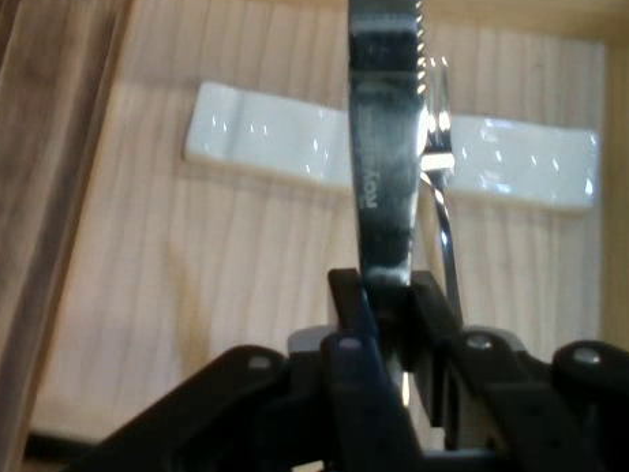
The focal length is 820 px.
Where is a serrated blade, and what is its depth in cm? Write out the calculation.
Location: (386, 66)
Edge pixels: (349, 68), (423, 68)
Size in pixels = 423 - 349 = 74 px
Physical size ~ 1.4 cm
Distance = focal length * physical size / size in pixels = 820 * 1.4 / 74 = 15.5 cm
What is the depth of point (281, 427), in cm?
13.3
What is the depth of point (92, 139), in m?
0.374
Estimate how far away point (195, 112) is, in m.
0.486
